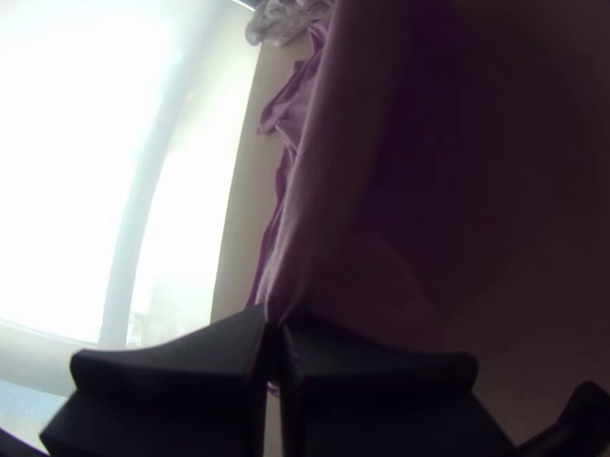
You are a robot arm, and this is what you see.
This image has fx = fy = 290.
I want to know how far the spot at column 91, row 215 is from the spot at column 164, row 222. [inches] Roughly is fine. Approx. 7 in
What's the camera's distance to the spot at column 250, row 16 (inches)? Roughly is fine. Approx. 37 in
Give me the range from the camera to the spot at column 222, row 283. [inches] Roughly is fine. Approx. 20 in
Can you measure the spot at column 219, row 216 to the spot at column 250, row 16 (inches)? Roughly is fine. Approx. 35 in
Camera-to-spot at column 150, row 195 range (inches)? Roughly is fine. Approx. 25 in
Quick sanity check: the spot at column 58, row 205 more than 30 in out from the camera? No
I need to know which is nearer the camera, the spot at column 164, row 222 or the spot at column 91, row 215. The spot at column 91, row 215
